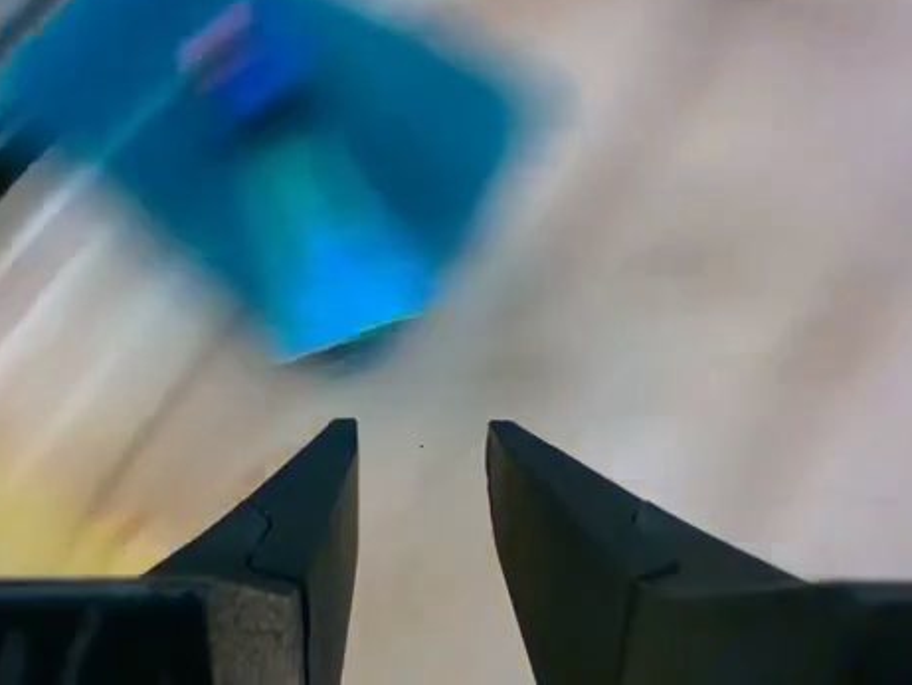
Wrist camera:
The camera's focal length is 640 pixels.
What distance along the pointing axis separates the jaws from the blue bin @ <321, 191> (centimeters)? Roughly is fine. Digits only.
19
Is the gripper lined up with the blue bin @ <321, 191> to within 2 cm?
no
